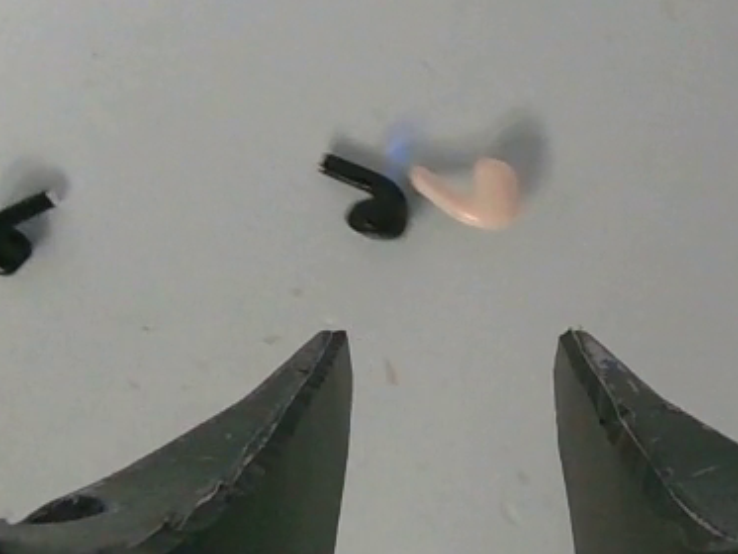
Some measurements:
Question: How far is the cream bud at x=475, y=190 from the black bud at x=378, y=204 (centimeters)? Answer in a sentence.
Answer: The vector from the cream bud at x=475, y=190 to the black bud at x=378, y=204 has a length of 2.7 cm.

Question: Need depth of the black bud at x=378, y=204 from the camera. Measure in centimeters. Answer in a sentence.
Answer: Judging by eye, the black bud at x=378, y=204 is 23.4 cm from the camera.

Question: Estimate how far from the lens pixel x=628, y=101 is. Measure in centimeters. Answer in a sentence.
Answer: Pixel x=628, y=101 is at a depth of 21.7 cm.

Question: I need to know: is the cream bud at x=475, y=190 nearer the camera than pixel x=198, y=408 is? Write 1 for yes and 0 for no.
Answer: 1

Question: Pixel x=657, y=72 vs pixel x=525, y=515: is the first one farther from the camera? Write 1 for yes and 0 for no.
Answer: 0

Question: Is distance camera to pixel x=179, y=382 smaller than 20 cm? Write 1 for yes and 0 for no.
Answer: 0

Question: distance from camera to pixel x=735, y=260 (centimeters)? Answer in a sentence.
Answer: The distance from the camera to pixel x=735, y=260 is 21.8 cm.

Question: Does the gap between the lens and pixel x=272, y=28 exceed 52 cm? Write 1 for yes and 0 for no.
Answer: 0

